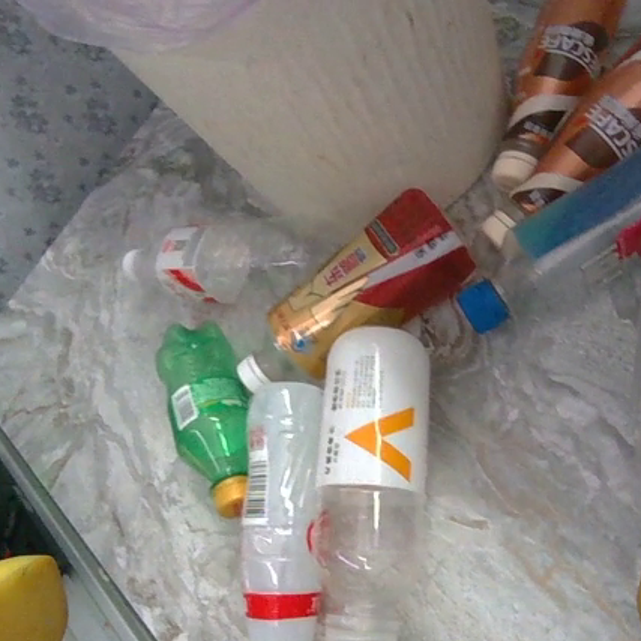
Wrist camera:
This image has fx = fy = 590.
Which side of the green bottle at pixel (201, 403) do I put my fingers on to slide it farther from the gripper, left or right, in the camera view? Right.
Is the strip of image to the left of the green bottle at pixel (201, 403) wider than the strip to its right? No.
